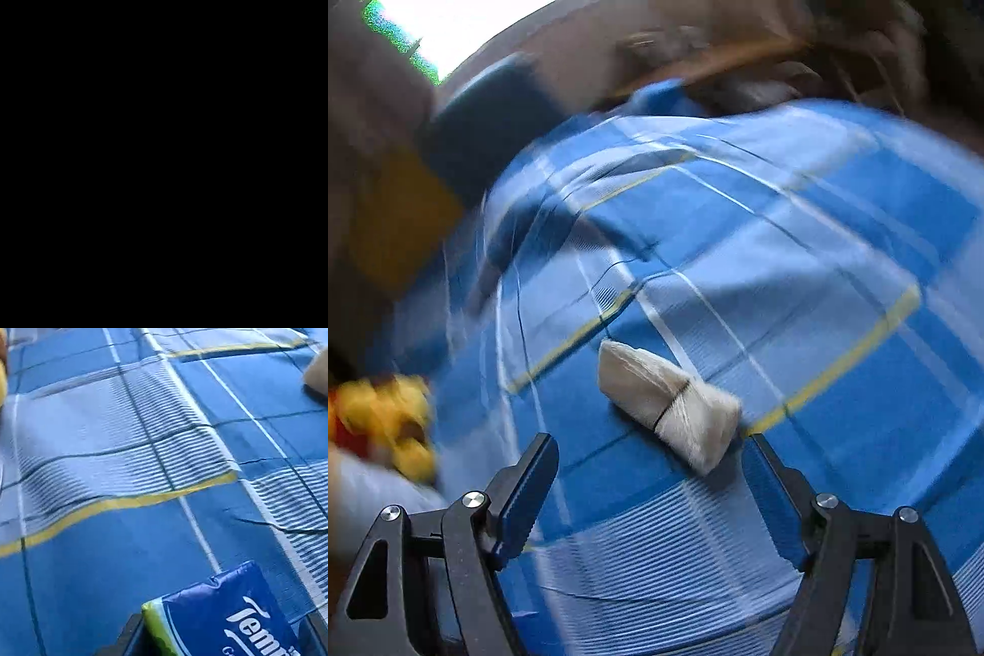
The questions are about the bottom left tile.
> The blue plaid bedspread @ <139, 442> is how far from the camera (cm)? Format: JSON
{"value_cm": 20}
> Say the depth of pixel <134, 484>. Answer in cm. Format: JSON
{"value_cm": 18}
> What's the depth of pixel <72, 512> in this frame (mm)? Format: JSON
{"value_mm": 165}
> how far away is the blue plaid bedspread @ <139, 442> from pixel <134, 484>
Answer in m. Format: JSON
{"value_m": 0.04}
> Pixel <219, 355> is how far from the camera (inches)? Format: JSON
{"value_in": 11}
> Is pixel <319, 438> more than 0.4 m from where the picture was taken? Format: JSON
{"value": false}
